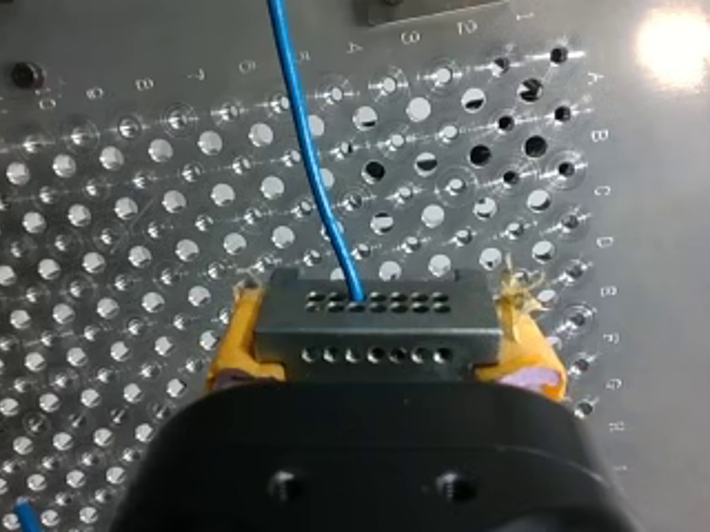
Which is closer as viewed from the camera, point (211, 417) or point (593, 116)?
point (211, 417)

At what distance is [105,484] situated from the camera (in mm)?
318

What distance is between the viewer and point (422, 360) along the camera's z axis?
0.377ft

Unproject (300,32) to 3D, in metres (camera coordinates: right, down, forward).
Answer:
(-0.020, -0.087, 0.253)

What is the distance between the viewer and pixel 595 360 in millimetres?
288

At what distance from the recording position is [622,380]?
289 mm

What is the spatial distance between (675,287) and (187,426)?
0.246 meters

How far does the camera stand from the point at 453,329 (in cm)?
11.3

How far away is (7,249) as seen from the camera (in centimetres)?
28.8

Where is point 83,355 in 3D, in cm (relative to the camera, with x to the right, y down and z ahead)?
(-12.0, 4.0, 30.1)

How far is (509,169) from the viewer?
268 mm

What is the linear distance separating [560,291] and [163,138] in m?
0.174

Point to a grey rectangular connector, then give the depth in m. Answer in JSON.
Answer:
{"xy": [373, 302], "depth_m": 0.121}

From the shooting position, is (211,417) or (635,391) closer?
(211,417)

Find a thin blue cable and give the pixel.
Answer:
[311,167]

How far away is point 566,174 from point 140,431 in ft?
0.718

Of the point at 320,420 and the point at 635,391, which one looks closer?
the point at 320,420

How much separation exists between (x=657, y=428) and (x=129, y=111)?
26.1cm

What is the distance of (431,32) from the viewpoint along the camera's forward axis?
24.9 centimetres
